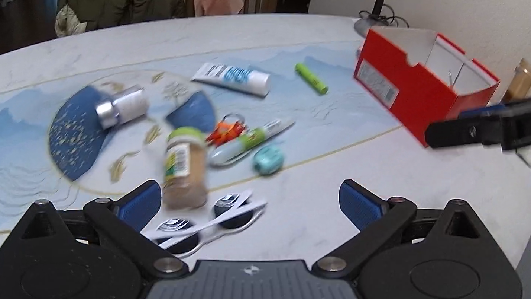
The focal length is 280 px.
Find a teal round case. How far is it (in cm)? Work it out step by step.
Location: (268, 160)
Opposite edges: (251, 164), (283, 156)
Size in the image = sqrt((283 - 251)^2 + (164 - 156)^2) = 33 px
Actual size ≈ 3.9 cm
Depth = focal length * actual size / size in the image = 280 * 3.9 / 33 = 33.1 cm
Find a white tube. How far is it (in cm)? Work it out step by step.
Location: (233, 78)
Opposite edges: (229, 89), (235, 67)
Size in the image = sqrt((235 - 229)^2 + (89 - 67)^2) = 23 px
Actual size ≈ 3.8 cm
Depth = focal length * actual size / size in the image = 280 * 3.8 / 23 = 46.3 cm
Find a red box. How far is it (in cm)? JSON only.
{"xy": [421, 88], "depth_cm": 38.6}
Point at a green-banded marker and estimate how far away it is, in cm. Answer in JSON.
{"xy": [250, 143], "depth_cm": 34.1}
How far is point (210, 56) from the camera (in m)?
0.521
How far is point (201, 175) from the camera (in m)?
0.273
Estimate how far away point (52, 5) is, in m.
2.683
